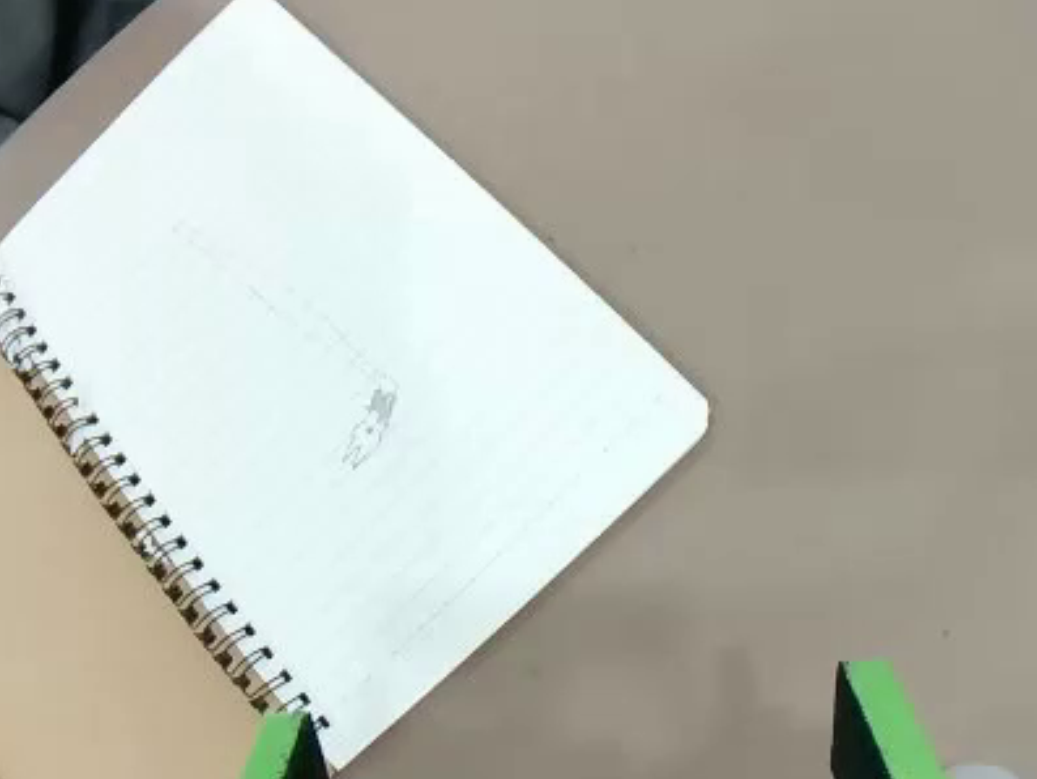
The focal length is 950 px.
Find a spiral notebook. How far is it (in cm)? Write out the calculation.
Position in the image: (348, 411)
Edge pixels: (131, 555), (489, 196)
Size in pixels = √((489 − 131)² + (555 − 196)²) = 507 px
Actual size ≈ 15.1 cm
Distance from the camera = focal length × actual size / size in pixels = 950 × 15.1 / 507 = 28.3 cm
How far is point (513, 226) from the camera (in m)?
0.262
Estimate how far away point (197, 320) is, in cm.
27.7
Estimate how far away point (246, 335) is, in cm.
27.3
